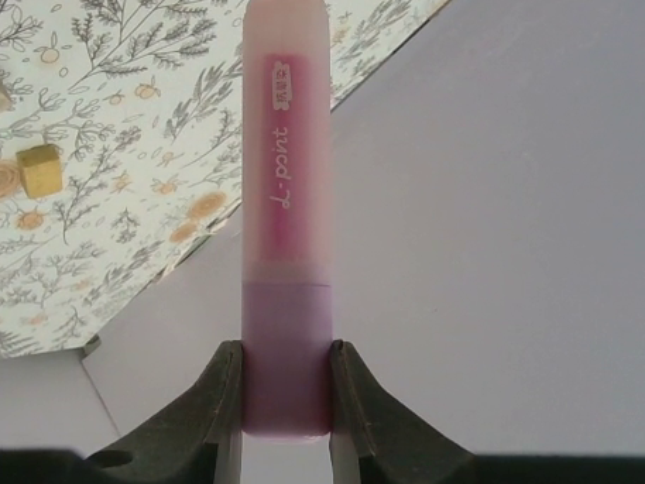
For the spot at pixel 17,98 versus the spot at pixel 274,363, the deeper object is the spot at pixel 17,98.
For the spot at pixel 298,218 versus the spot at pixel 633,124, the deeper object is the spot at pixel 633,124.
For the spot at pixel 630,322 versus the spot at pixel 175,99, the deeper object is the spot at pixel 630,322.
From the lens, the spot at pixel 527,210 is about 457 millimeters away.
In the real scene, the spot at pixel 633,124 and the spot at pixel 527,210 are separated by 95 millimeters, point to point.
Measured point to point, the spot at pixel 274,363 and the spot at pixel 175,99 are 273 millimeters apart.
